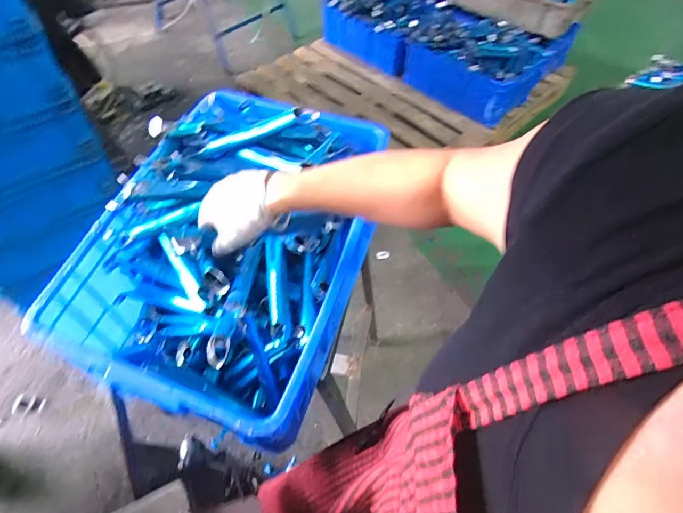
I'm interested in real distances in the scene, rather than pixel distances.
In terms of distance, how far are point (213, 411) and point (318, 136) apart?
454 millimetres

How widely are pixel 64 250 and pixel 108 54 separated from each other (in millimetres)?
1274

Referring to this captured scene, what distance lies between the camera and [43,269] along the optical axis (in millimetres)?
1323

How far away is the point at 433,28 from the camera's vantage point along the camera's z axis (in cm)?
173.6

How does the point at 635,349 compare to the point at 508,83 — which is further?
the point at 508,83

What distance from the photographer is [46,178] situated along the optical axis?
1.177 m

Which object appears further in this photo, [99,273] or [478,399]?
[99,273]

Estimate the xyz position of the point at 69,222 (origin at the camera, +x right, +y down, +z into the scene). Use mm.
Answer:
(-829, -105, 1291)

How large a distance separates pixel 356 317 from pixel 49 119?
3.436 ft

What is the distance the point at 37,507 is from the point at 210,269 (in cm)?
31.5

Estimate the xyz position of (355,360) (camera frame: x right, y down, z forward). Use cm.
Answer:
(3.4, 25.7, 105.3)

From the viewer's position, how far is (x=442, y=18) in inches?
69.88

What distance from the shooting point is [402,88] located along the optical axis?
6.237 feet

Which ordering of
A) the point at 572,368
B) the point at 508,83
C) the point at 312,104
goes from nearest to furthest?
the point at 572,368
the point at 508,83
the point at 312,104

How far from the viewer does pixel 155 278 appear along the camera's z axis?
25.19 inches

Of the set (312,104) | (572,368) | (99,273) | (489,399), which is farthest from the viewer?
(312,104)

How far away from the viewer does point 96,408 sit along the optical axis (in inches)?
19.77

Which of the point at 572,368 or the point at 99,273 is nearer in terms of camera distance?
the point at 572,368

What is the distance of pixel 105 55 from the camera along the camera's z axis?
2.086 metres

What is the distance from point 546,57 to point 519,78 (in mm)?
193

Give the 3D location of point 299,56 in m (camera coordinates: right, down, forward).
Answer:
(-0.200, -0.942, 2.002)

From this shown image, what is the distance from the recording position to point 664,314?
154mm

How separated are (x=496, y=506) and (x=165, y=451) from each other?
2.780ft
